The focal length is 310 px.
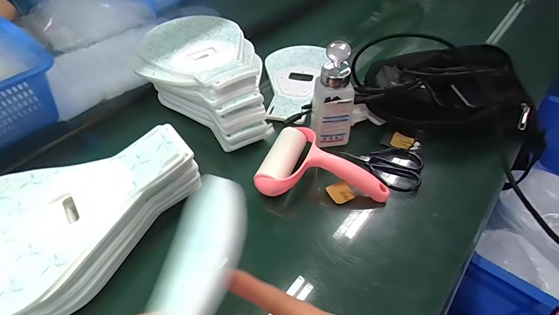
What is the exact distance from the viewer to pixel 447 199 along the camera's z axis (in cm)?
42.6

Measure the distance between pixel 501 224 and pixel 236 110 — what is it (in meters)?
0.566

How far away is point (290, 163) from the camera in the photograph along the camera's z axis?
0.509 meters

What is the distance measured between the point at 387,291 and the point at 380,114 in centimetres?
27.4

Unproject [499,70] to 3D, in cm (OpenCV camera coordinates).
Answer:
(33.4, -13.3, 47.1)

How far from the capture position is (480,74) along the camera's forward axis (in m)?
0.468

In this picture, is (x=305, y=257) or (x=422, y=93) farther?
(x=422, y=93)

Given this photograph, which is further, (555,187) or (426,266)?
(555,187)

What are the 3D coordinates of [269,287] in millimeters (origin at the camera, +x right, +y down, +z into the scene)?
(-7, 87, 207)

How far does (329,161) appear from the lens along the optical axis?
416mm

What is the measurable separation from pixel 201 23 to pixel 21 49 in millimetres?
310

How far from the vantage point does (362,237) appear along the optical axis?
1.314 ft

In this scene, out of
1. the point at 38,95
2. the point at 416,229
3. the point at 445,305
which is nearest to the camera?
the point at 445,305

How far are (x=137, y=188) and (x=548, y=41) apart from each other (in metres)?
1.281

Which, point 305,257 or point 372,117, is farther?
point 372,117

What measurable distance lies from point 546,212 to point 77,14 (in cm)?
110.1

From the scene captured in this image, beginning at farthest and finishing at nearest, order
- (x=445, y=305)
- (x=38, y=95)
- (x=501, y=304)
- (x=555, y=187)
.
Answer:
(x=555, y=187) > (x=38, y=95) > (x=501, y=304) > (x=445, y=305)

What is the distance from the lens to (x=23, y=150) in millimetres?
546

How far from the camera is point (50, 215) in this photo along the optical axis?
335 mm

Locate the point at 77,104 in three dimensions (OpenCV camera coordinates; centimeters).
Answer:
(-39.2, -10.3, 60.1)

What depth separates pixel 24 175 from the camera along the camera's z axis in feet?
1.204

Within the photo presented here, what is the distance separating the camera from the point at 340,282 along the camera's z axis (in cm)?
35.8

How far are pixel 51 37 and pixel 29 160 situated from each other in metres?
0.362
